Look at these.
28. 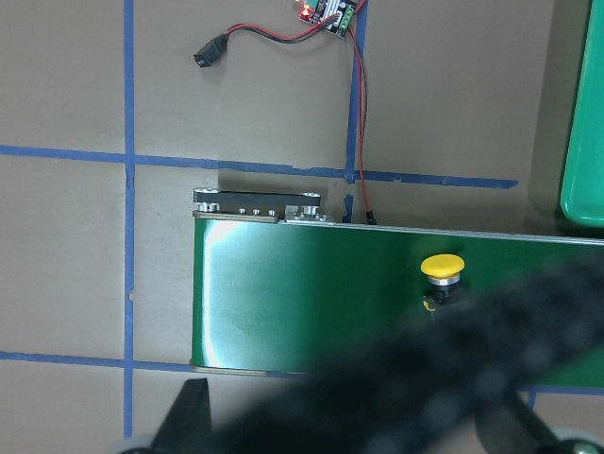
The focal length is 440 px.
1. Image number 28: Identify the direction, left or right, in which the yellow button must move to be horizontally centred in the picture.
left
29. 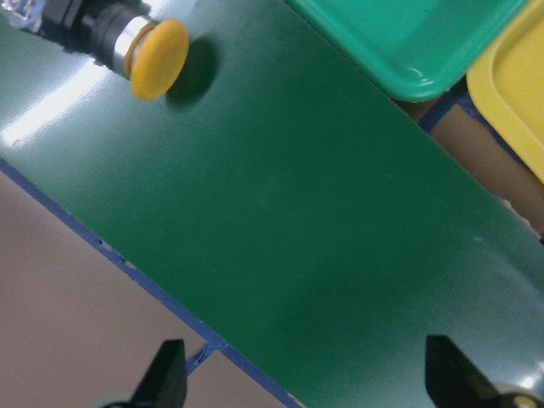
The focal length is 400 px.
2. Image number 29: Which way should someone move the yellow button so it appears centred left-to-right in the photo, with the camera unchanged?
right
